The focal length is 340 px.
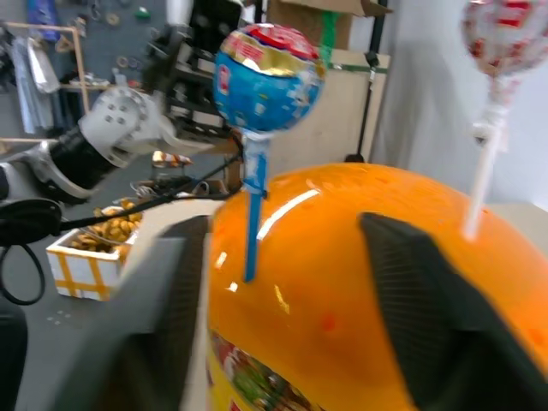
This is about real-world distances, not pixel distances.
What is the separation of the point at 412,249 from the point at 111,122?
30.1 cm

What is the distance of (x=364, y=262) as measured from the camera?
0.371ft

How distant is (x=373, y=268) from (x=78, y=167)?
31.9 cm

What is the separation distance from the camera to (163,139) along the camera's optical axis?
301 millimetres

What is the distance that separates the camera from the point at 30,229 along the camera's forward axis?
31.9 cm

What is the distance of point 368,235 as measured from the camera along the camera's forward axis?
9.7 cm

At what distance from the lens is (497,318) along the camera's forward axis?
6.4 cm

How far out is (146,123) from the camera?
298mm

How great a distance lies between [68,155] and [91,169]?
0.076 ft

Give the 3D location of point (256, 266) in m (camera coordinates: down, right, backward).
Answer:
(0.023, -0.005, -0.129)

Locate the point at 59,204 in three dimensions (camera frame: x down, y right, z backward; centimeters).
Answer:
(-0.1, -21.0, -33.5)

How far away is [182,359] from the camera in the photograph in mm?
73

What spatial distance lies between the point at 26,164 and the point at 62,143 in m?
0.039

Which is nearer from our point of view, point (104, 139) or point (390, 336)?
point (390, 336)

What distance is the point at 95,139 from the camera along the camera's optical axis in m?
0.313

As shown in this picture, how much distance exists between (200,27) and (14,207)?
233 mm

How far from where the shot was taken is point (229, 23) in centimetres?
25.6

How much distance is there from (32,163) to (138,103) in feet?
0.418

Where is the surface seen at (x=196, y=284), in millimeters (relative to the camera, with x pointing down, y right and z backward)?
(19, -18, -81)
